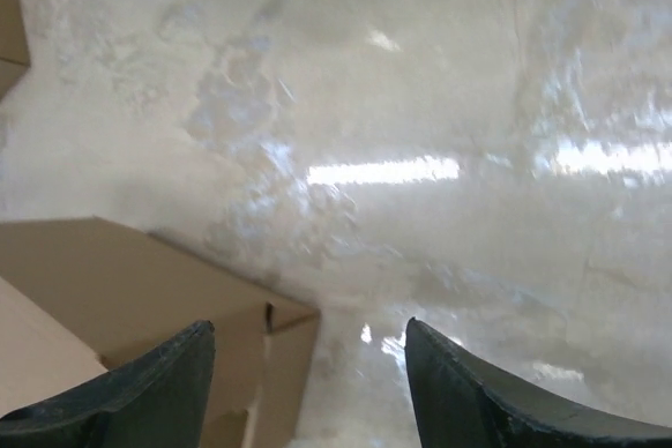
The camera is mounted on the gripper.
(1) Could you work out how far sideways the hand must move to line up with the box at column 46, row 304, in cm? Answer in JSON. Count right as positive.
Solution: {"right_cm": -11}
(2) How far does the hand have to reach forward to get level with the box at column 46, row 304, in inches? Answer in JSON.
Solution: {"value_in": 1}
